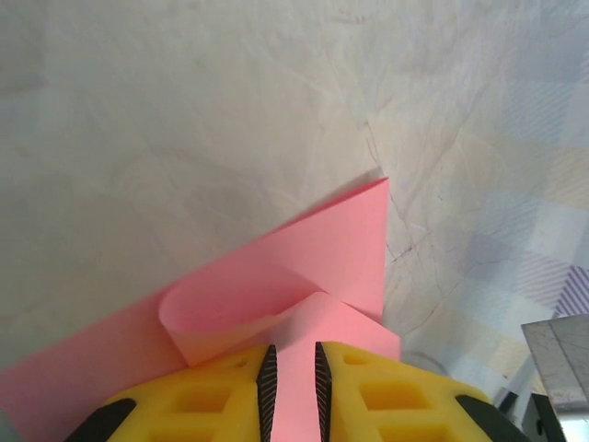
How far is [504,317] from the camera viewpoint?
0.289 m

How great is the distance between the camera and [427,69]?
103mm

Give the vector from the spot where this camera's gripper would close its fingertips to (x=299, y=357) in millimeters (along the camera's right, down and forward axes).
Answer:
(2, 3, 9)

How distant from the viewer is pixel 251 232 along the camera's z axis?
0.076 m

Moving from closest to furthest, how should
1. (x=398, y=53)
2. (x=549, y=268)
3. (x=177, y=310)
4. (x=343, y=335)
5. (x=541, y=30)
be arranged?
(x=177, y=310) → (x=398, y=53) → (x=343, y=335) → (x=541, y=30) → (x=549, y=268)

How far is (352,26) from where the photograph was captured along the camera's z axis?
0.078 metres

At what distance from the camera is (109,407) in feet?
0.197

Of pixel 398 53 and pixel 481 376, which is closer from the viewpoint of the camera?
pixel 398 53

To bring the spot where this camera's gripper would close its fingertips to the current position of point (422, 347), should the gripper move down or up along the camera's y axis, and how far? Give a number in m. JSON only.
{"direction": "down", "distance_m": 0.026}

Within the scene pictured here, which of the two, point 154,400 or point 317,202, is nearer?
point 154,400

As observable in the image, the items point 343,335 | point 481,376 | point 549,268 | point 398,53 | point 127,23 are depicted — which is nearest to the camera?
point 127,23

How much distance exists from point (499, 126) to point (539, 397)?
12.7cm

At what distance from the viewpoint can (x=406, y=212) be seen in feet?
0.396

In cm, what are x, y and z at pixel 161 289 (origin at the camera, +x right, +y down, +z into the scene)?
(-2.3, 1.2, 6.6)

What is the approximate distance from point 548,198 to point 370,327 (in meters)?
0.225

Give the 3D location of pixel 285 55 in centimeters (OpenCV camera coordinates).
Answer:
(-0.1, -3.2, 6.9)

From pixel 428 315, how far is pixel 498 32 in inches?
4.62

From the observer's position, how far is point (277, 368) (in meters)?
0.096

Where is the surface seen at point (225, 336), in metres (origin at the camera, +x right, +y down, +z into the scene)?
(-0.014, 0.025, 0.080)

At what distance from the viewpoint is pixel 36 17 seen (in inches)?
1.68

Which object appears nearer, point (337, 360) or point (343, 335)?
point (337, 360)

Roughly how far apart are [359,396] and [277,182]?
0.145 feet

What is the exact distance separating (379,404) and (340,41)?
0.247 feet

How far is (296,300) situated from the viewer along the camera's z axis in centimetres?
9.4

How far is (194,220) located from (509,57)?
0.469 ft

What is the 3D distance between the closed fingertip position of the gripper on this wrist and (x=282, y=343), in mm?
5

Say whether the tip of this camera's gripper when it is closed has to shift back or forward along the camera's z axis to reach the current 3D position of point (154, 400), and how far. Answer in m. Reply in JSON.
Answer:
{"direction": "back", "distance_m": 0.030}
